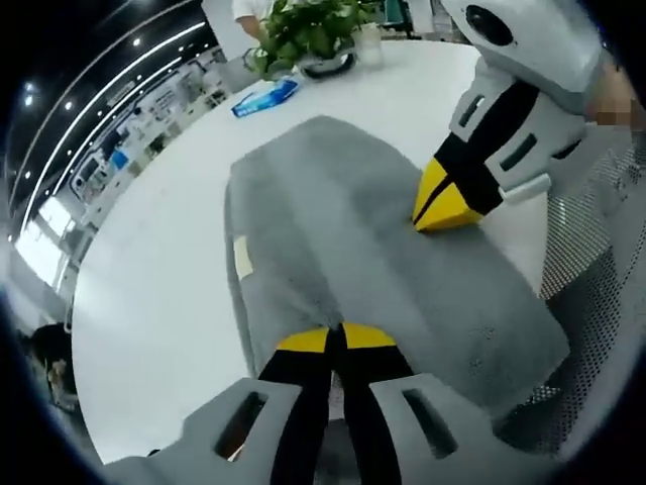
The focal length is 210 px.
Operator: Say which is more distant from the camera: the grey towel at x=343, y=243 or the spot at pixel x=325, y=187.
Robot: The spot at pixel x=325, y=187
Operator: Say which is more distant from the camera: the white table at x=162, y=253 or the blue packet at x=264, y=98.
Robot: The blue packet
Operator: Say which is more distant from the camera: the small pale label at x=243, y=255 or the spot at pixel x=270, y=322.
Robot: The small pale label at x=243, y=255
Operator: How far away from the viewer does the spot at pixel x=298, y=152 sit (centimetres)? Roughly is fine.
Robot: 24 centimetres
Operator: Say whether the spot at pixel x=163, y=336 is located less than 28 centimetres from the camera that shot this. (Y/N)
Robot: Y
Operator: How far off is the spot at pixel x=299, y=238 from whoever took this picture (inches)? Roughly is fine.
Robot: 7 inches
